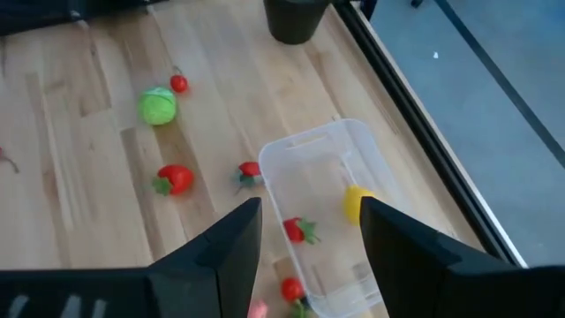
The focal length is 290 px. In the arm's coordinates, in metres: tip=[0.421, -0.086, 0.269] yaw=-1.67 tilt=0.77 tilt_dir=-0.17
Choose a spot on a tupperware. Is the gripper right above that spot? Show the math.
Tupperware: at (311, 140)
Going straight down, the gripper lands at: (280, 261)
Offset right in the image ≈ 0.044 m
Offset up in the image ≈ 0.169 m
Image right, in the arm's axes = (cos(yaw), sin(yaw)) = (cos(-1.67), sin(-1.67)) = (-0.099, -0.995)
Image up, in the arm's axes = (-sin(yaw), cos(yaw)) = (0.995, -0.099)
Move = offset right × image right + offset up × image up = 0.044 × (-0.099, -0.995) + 0.169 × (0.995, -0.099) = (0.164, -0.061) m
Goal = tip + move = (0.421, -0.086) + (0.164, -0.061) = (0.585, -0.147) m
Distance to move = √(0.164² + (-0.061)²) = 0.175 m
Lined up (within 0.02 m)? 0.175 ≥ 0.02, so no
